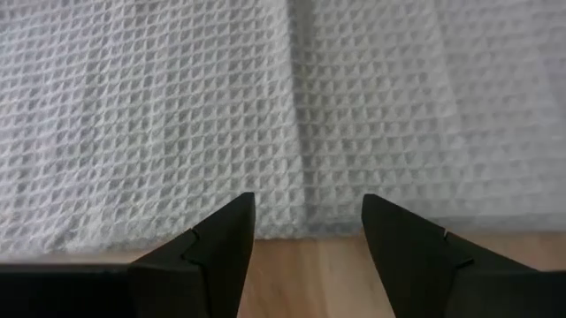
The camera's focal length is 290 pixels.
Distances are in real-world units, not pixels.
How far off is the spot at pixel x=376, y=296 from the spot at pixel x=502, y=152?
83 millimetres.
Assess if the spot at pixel x=212, y=200 is at a larger distance from the camera than the spot at pixel x=230, y=209.
Yes.
Guess how far the spot at pixel x=217, y=157 is from the lens.
138 millimetres.
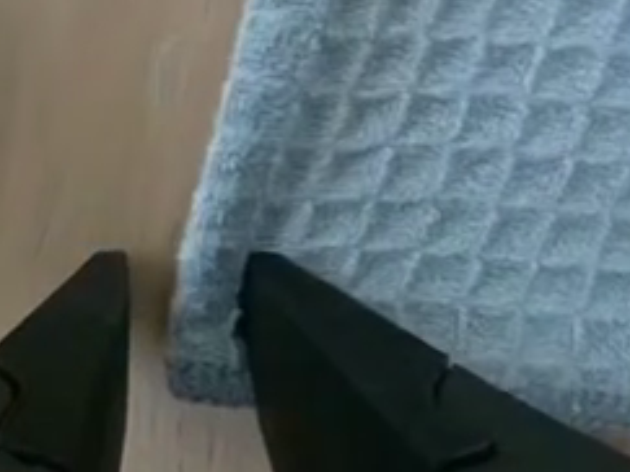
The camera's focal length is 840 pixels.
How far off is the spot at pixel x=302, y=330 from the spot at pixel x=276, y=79?
31 millimetres.
Guess how far the spot at pixel x=442, y=138 is from the lens.
109 millimetres.
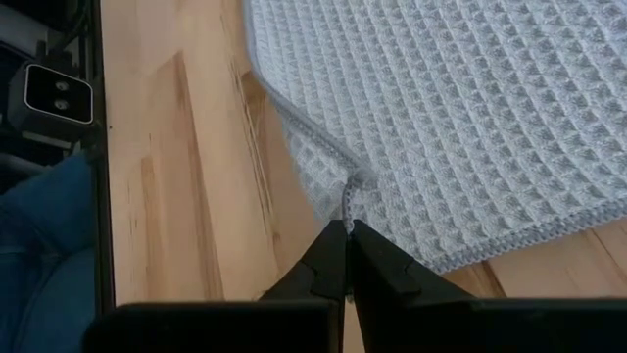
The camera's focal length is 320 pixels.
How far off is the spot at pixel x=312, y=172 from the spot at pixel x=518, y=276?
99 millimetres.
Guess how far the spot at pixel x=518, y=276 is from the lens.
121 millimetres.
